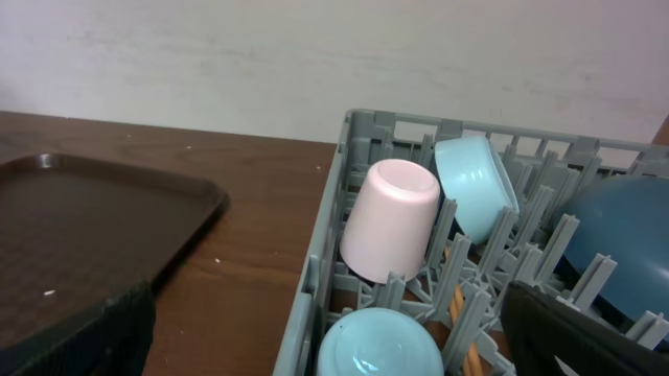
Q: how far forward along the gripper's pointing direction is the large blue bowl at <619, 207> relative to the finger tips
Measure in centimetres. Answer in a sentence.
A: Only counting the approach direction, the large blue bowl at <619, 207> is forward of the fingertip plane by 19.6 cm.
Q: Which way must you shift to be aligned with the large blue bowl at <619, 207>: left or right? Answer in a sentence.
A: The side of the gripper that the large blue bowl at <619, 207> is on is the right.
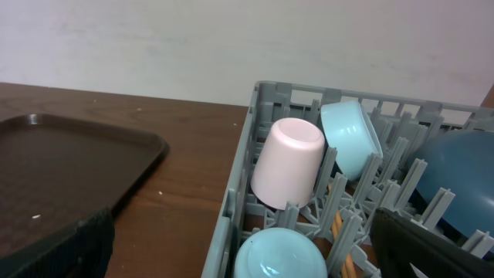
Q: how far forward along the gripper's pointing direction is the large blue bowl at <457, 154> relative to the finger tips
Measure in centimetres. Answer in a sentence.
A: Only counting the approach direction, the large blue bowl at <457, 154> is forward of the fingertip plane by 19.4 cm.
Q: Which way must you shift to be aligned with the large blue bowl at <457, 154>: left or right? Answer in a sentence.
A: The side of the gripper that the large blue bowl at <457, 154> is on is the right.
